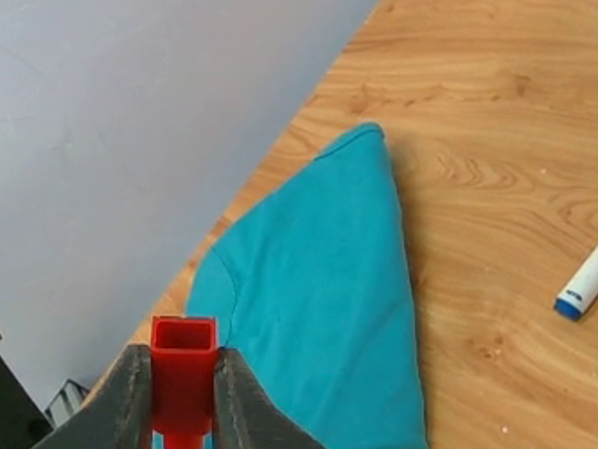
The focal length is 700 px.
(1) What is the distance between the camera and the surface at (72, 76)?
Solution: 72.9 cm
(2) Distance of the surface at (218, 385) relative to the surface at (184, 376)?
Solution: 1.7 cm
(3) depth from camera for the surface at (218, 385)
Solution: 11.8 cm
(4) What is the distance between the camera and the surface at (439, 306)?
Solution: 48.4 cm
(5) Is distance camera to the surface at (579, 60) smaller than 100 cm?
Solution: yes
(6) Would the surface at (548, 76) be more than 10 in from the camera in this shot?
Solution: yes
